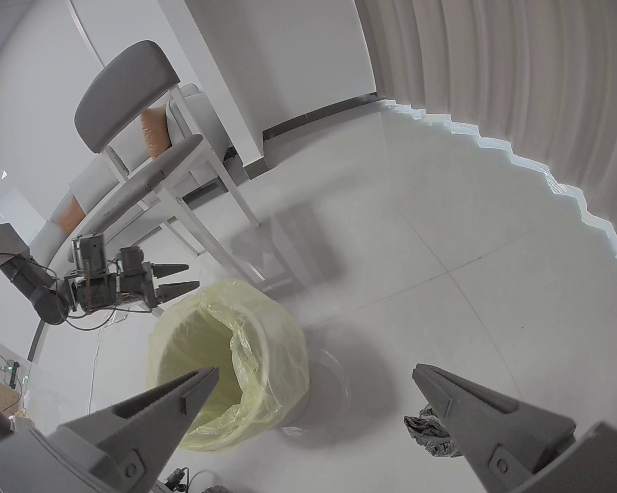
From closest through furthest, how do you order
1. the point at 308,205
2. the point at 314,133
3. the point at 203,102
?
the point at 308,205, the point at 203,102, the point at 314,133

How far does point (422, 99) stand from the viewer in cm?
111.5

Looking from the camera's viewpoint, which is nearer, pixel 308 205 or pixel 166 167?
pixel 166 167

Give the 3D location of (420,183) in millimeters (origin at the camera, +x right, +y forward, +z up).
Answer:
(425, 717, 248)

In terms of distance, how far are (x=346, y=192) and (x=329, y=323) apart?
537 mm

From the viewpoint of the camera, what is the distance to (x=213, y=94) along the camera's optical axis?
89.8cm

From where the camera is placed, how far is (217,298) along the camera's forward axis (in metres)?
0.300

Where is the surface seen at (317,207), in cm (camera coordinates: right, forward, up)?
(3.3, 81.5, 15.3)

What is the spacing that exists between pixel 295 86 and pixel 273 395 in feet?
6.521

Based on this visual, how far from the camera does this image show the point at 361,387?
1.182ft

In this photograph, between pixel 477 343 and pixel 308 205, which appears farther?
pixel 308 205

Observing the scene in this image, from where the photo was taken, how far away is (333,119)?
1.601 metres

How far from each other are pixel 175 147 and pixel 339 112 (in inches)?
66.23

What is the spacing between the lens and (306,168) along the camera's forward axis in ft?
3.592

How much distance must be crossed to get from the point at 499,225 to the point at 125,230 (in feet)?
3.190

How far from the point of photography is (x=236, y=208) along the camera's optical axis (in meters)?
1.064

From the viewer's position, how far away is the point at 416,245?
545 millimetres

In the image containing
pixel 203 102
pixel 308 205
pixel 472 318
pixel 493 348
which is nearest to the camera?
pixel 493 348

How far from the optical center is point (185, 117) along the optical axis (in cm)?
53.7

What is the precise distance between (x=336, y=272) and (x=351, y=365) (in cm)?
25.9

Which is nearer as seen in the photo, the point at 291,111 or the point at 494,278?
the point at 494,278

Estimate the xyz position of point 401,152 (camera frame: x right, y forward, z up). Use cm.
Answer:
(44.8, 91.6, 46.5)

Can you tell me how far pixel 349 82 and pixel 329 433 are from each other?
219.5 cm
